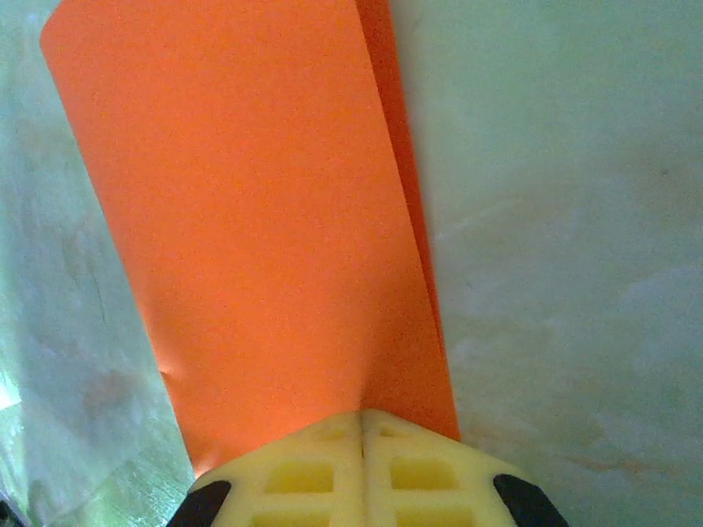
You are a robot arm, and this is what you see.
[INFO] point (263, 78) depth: 84 mm
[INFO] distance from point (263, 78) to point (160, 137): 40 mm
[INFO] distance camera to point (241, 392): 117 mm
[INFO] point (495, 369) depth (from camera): 73 mm
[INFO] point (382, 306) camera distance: 83 mm
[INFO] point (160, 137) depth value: 109 mm
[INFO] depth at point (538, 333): 68 mm
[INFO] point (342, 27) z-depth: 73 mm
